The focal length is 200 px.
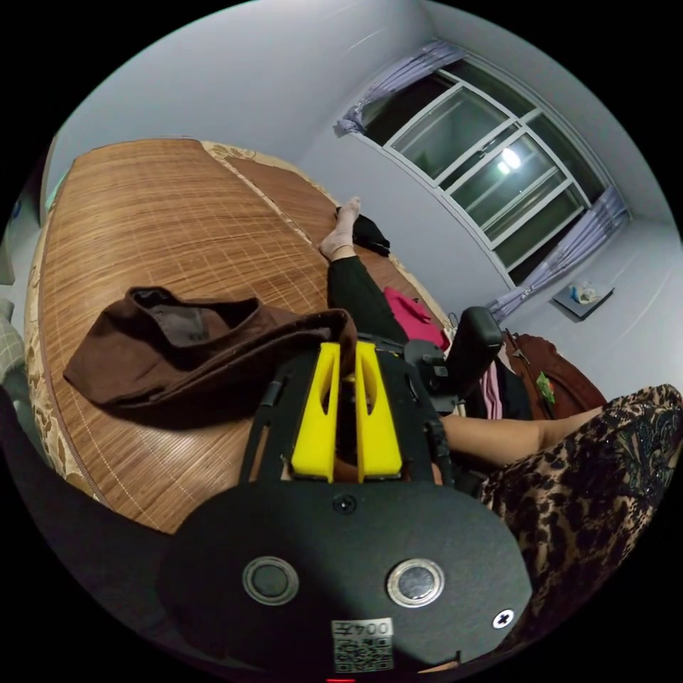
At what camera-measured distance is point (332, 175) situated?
202.8cm

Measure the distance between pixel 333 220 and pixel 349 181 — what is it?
5.290 ft

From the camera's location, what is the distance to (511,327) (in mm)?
1903

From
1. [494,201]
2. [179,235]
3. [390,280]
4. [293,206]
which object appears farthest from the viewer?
[494,201]

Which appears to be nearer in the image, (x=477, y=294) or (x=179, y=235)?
(x=179, y=235)

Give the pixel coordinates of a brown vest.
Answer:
[185, 348]

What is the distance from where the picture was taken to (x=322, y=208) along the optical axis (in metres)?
1.084

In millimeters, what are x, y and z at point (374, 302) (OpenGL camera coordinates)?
(83, 123, -546)

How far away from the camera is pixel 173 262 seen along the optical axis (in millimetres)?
324

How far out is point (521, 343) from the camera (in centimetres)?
149.2

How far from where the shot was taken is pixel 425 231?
1.987 metres

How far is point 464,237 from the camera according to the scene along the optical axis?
6.038 feet

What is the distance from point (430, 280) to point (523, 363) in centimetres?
142.9

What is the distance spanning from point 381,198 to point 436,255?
0.942 m

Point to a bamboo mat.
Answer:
[178, 227]

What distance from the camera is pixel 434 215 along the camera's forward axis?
1.862m

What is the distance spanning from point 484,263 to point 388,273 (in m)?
1.609

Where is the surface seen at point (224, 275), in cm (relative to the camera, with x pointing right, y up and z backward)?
(-28.4, 16.8, -40.5)

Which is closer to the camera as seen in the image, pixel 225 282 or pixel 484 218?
pixel 225 282
